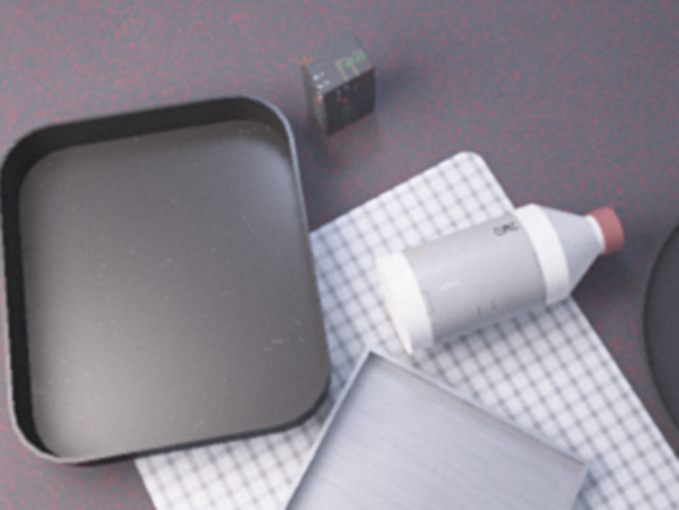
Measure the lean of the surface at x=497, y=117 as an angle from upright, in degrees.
90

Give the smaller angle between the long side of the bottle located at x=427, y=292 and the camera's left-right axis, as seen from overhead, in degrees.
20

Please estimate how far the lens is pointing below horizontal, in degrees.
73

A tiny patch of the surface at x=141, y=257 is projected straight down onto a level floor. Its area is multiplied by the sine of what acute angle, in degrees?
90

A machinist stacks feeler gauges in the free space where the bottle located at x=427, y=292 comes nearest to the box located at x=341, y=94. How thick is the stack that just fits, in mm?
109

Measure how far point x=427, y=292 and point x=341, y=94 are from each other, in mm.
150

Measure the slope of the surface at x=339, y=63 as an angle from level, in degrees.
0

